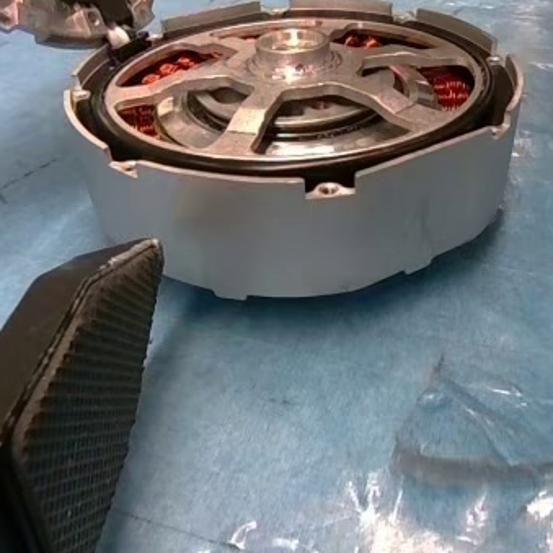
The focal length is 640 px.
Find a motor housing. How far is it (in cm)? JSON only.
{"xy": [292, 222], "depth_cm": 10.3}
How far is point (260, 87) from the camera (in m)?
0.127
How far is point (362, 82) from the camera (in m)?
0.128
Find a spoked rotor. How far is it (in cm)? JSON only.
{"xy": [292, 100], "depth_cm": 12.6}
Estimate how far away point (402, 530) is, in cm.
9.0
